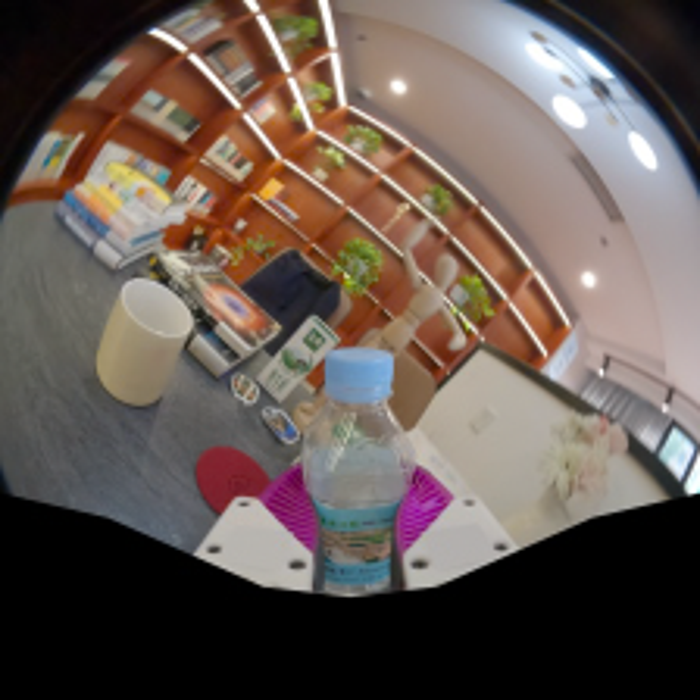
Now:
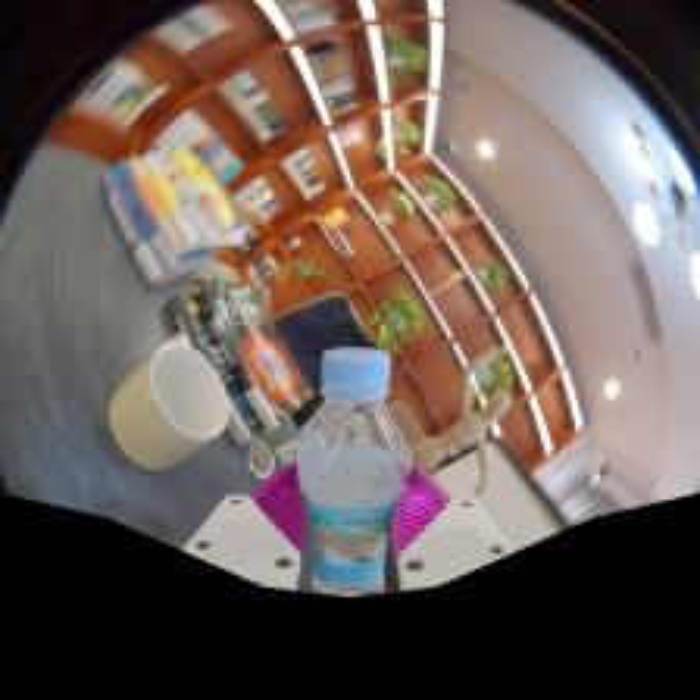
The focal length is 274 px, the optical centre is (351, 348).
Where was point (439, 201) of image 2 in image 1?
[366, 145]
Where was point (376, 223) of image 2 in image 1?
[311, 182]
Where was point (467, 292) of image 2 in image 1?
[417, 220]
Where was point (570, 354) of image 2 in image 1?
[538, 257]
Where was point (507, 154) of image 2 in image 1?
[421, 86]
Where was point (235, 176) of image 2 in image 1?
[166, 182]
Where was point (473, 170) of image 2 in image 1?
[391, 108]
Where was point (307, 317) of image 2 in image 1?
[266, 277]
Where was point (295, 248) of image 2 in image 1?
[241, 230]
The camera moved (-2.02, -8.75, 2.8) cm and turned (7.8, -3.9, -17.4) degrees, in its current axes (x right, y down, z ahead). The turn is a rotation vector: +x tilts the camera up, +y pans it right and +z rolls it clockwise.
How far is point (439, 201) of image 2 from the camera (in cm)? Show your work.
Match in image 1: (366, 145)
Lens distortion: too large to triangulate
Estimated depth ≈ 205.1 cm
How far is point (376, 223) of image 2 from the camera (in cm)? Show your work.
Match in image 1: (311, 182)
Lens distortion: too large to triangulate
Estimated depth ≈ 225.3 cm
